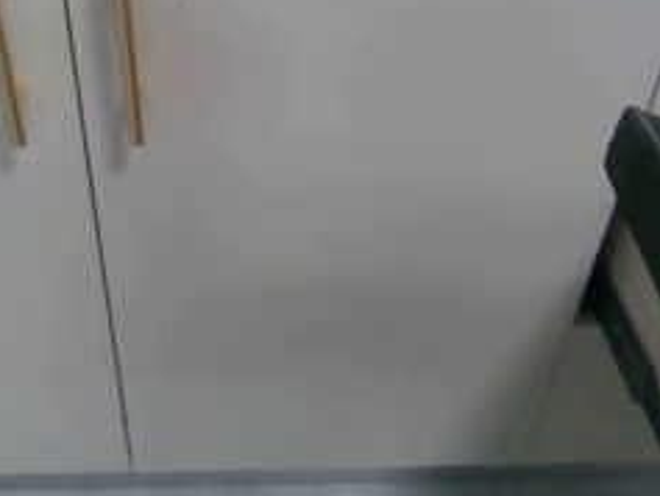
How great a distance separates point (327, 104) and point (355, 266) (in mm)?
172

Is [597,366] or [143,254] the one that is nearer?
[143,254]

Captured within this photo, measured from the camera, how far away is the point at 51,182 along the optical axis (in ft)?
2.117

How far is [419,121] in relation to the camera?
654 mm

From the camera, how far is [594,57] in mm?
636

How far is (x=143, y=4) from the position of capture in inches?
21.69

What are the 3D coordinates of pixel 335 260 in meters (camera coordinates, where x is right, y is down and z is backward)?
(0.002, 0.009, -0.748)

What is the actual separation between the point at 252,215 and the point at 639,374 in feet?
1.089

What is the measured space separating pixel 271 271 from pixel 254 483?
1.364 ft

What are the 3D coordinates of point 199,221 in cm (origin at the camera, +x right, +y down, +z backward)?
(-10.4, -2.1, -69.7)

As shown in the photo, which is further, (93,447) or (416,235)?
(93,447)

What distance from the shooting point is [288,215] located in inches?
27.74

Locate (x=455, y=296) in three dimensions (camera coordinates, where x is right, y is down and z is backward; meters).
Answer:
(0.105, 0.041, -0.799)

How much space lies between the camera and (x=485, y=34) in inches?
23.95

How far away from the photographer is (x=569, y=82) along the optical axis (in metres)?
0.649

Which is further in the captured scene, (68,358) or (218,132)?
(68,358)

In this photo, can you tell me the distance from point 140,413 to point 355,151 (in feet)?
1.212

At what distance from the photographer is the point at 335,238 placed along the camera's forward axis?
2.393ft

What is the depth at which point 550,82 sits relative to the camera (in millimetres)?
646

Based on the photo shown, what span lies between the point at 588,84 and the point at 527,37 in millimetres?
66

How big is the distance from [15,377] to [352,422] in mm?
335
